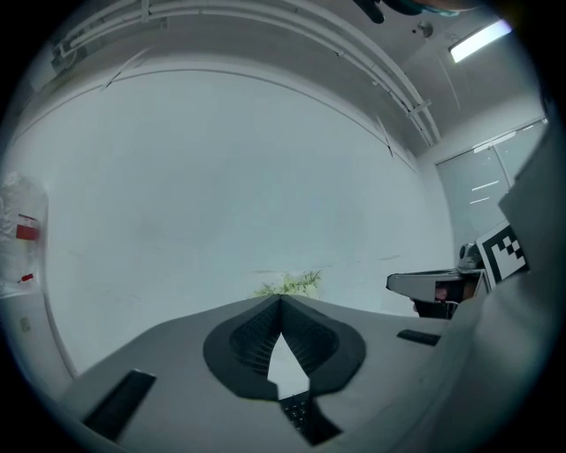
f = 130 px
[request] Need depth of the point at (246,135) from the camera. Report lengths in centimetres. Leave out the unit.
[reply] 49.6
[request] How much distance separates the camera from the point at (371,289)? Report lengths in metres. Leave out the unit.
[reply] 0.617
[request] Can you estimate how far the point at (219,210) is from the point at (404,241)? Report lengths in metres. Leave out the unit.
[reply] 1.275
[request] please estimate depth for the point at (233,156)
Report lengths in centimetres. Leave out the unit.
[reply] 46.2
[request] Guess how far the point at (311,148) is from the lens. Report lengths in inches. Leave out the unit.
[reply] 24.3
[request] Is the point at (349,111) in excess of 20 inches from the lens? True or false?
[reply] true
